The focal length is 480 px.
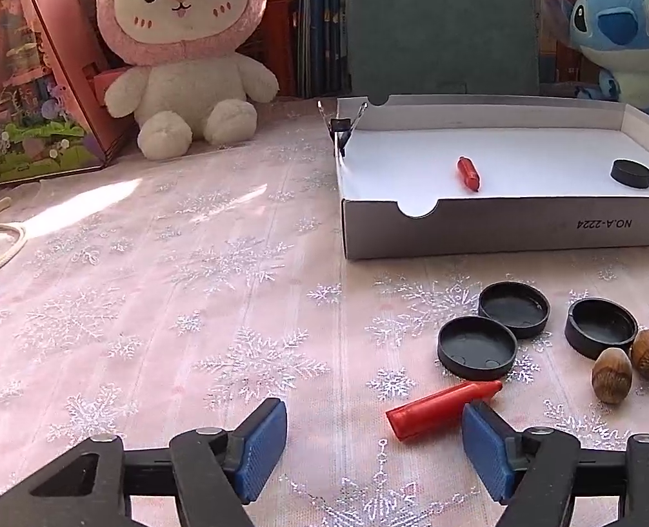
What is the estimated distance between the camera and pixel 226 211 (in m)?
0.320

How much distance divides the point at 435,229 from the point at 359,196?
0.082 m

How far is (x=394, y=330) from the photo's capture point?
209 millimetres

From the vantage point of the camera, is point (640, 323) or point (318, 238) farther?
point (318, 238)

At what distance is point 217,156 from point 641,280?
338 millimetres

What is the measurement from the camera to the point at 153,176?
383 mm

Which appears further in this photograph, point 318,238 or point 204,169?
point 204,169

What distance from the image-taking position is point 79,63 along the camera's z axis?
419 mm

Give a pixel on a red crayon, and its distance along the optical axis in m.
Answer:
[468,172], 0.318 m

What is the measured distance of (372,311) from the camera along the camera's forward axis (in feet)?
0.725

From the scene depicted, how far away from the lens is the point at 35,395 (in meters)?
0.187

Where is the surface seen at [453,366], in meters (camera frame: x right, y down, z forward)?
(0.050, 0.040, 0.181)

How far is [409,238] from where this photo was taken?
0.809 feet

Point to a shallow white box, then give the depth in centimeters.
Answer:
(549,221), 23.8 centimeters

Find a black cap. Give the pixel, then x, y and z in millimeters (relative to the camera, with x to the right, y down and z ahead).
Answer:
(631, 172), at (233, -74, 311)

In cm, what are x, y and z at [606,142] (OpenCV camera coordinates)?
(26.5, -12.1, 39.4)

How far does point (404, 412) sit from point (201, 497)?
0.100 meters

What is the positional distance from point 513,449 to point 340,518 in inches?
2.72

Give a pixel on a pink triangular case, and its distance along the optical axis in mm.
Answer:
(26, 79), 397 mm

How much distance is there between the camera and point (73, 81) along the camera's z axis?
1.334 feet

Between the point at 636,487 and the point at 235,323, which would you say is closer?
the point at 636,487
